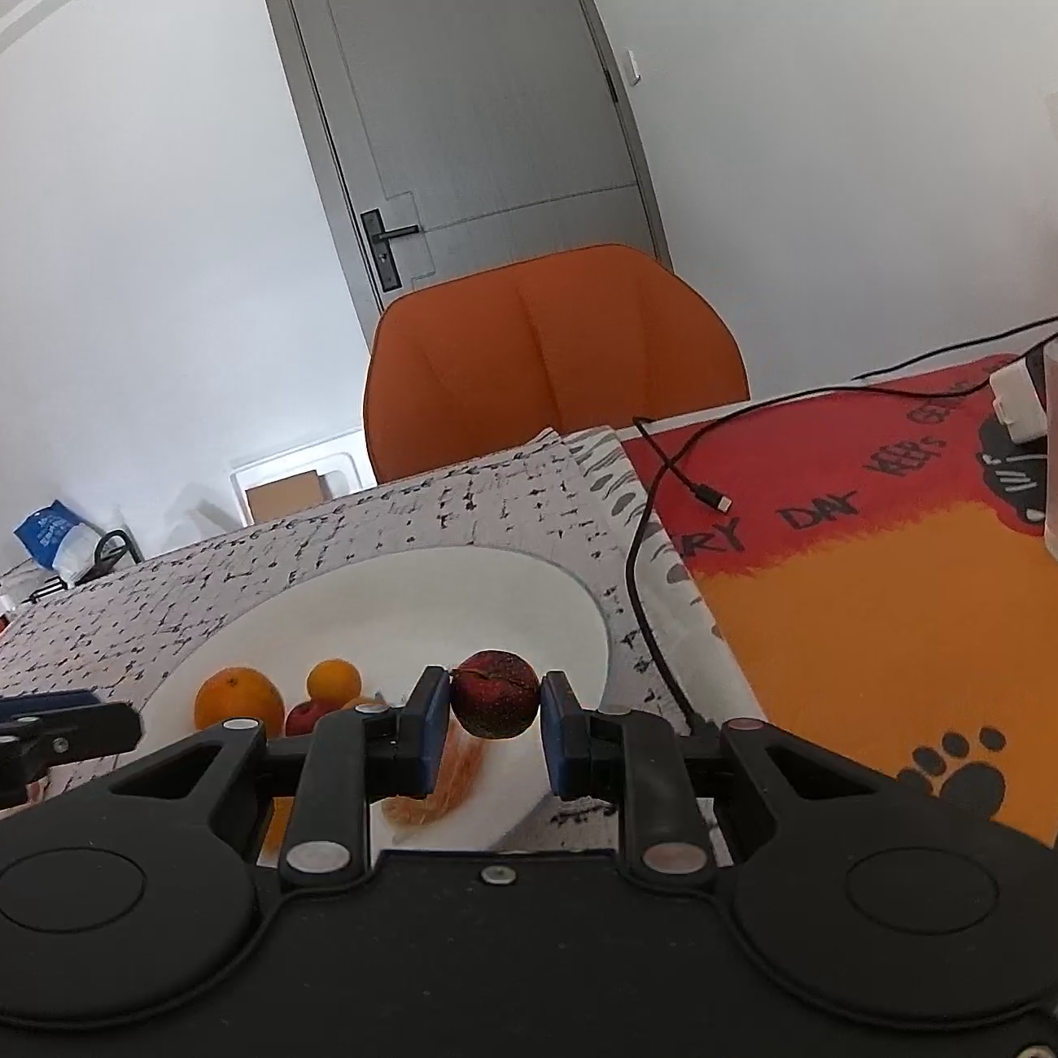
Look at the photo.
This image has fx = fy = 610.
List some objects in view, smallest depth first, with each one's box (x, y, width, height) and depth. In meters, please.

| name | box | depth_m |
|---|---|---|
| orange fruit | [194, 667, 91, 71] | 0.228 |
| orange fruit | [306, 659, 56, 47] | 0.246 |
| white round plate | [125, 546, 484, 312] | 0.286 |
| orange chair | [365, 245, 384, 236] | 0.736 |
| gray door | [291, 0, 373, 308] | 1.381 |
| blue and white bag | [15, 500, 86, 88] | 1.603 |
| brown cardboard box | [246, 471, 84, 53] | 1.738 |

